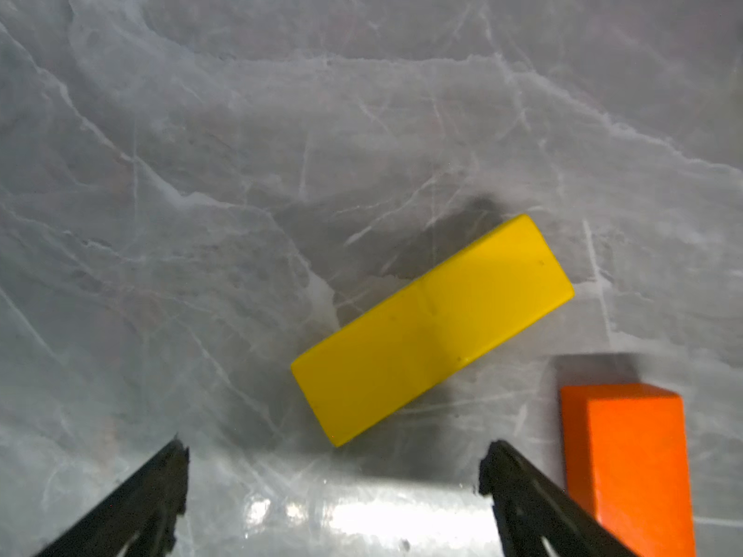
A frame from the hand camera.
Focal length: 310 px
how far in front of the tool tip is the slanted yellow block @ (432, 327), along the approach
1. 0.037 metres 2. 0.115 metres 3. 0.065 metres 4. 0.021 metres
4. 0.021 metres
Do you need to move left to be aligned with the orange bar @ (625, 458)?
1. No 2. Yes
1. No
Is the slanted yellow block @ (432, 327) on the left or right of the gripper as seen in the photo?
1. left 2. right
2. right
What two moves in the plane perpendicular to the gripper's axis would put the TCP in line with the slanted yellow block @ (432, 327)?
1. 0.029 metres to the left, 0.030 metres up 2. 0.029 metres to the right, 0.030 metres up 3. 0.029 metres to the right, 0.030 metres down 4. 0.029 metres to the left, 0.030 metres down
2. 0.029 metres to the right, 0.030 metres up
